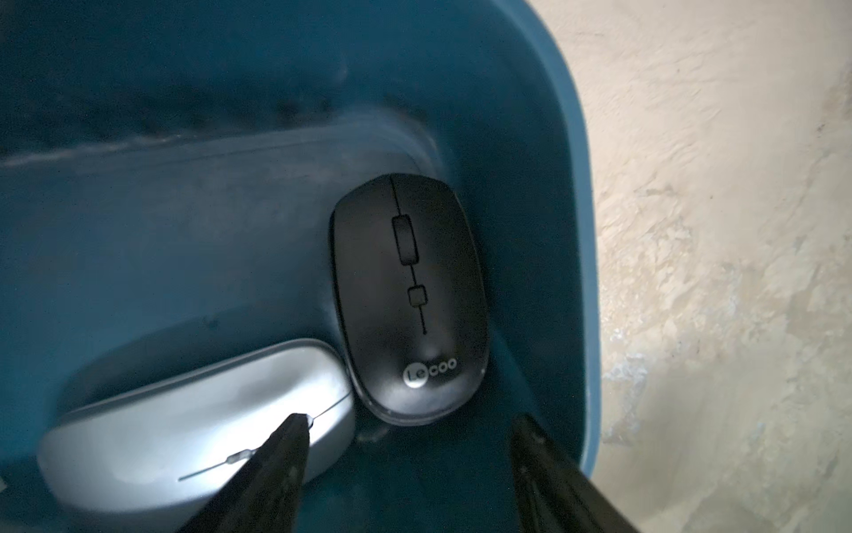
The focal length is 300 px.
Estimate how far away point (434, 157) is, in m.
0.119
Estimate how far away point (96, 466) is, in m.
0.098
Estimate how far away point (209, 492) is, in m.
0.105
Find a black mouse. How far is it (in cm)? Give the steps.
Location: (412, 312)
Opposite edges: (391, 174), (430, 422)
Size in the image = √((430 − 391)² + (422 − 174)²) = 251 px
Physical size ≈ 8.8 cm
Depth = focal length × physical size / size in the image = 300 × 8.8 / 251 = 10.5 cm
